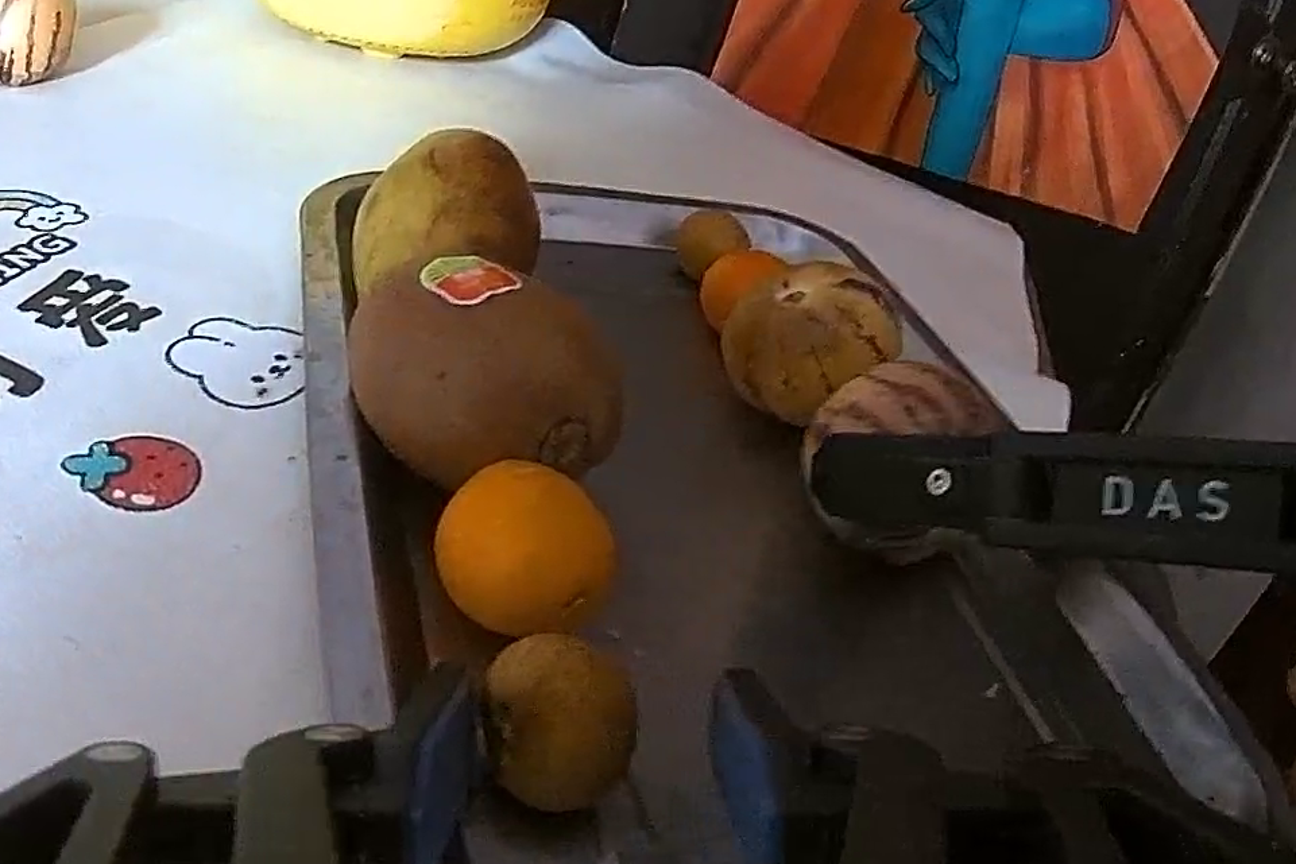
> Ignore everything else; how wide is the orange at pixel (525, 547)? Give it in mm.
34 mm
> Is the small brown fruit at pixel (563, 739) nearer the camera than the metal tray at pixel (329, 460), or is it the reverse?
The small brown fruit
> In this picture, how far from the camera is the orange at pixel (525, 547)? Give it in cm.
17.9 cm
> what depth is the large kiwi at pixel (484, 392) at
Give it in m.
0.198 m
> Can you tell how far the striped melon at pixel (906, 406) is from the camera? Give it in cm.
22.1 cm
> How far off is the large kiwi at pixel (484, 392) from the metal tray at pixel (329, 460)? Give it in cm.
3.6 cm
